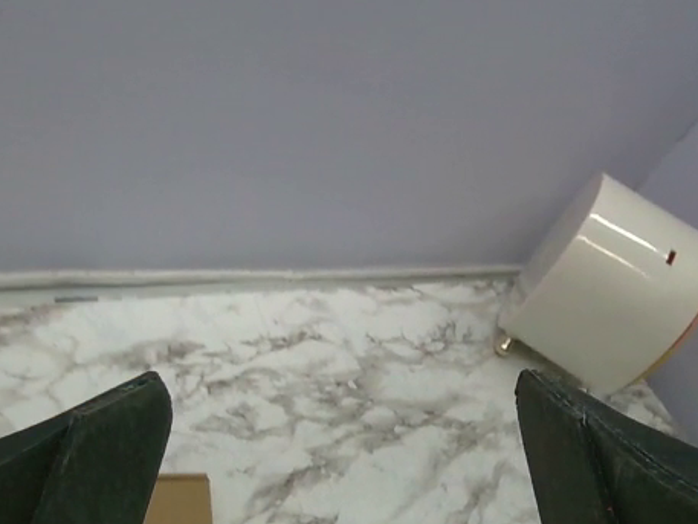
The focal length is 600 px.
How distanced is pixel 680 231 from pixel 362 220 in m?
0.386

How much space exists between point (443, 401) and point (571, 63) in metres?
0.423

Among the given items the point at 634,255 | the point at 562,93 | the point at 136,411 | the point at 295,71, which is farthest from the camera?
the point at 562,93

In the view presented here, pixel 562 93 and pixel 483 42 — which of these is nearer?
pixel 483 42

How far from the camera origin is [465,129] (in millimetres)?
715

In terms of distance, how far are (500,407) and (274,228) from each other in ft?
1.177

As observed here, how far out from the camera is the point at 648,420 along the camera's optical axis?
83.9 cm

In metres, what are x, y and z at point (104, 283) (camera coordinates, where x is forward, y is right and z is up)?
(0.649, -0.261, -0.024)

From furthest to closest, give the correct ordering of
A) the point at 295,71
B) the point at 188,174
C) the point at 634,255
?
the point at 634,255 → the point at 188,174 → the point at 295,71

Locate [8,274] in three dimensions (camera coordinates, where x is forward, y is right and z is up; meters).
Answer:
(0.606, -0.339, -0.013)

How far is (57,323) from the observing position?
0.593 m

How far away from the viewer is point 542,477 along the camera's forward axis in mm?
127

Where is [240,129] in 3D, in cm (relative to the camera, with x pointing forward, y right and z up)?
(59.6, -10.5, 12.8)

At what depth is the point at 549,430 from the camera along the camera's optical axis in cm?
12.3

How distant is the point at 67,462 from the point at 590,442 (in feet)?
0.290

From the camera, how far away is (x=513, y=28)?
24.79 inches

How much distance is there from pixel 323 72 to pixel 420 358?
1.192 feet

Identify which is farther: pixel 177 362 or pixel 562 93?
pixel 562 93

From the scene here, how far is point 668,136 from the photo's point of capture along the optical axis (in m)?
0.889

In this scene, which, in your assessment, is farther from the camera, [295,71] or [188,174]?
[188,174]

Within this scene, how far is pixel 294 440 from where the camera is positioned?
59.9cm

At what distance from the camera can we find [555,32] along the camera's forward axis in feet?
2.156

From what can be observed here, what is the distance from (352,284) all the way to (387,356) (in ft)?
0.385
